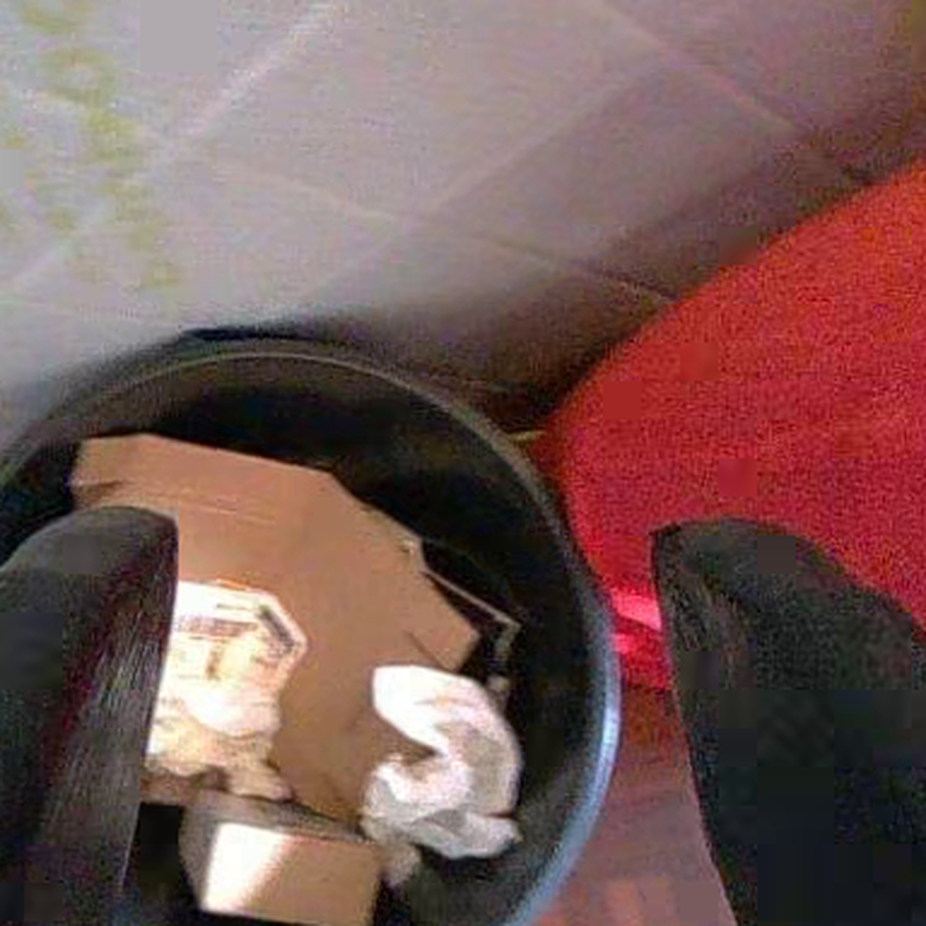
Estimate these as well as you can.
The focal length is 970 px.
Q: The black round bin near <572, 645> is the goal: which vertical direction on screen gets the small box near <288, 866> there?
A: up
Q: Looking at the gripper camera image, is the small box near <288, 866> wider than 2 centimetres? Yes or no?
A: yes
Q: which way does the small box near <288, 866> need to move to get to the crumpled white paper near <442, 768>? left or right?
A: right
Q: In the picture, is the black round bin near <572, 645> further left or further right than the small box near <288, 866>?
A: right
